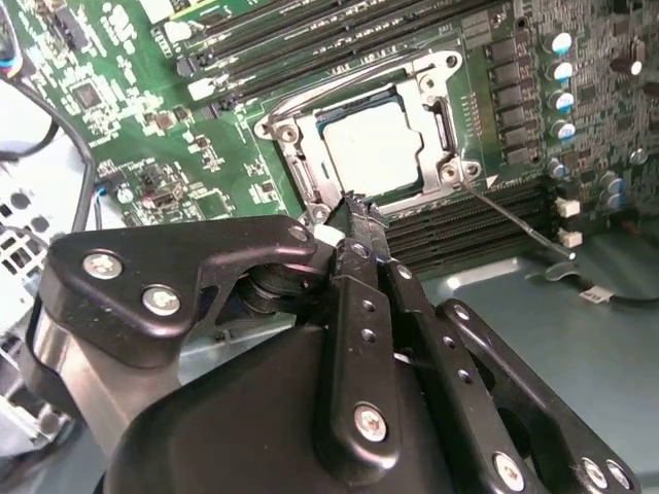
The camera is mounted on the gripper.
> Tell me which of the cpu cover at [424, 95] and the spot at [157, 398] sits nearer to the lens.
the spot at [157, 398]
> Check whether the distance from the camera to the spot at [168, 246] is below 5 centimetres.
no
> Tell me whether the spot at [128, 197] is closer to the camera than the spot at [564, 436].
no
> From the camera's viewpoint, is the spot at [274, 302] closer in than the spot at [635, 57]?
yes
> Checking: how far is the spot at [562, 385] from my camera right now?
17 centimetres
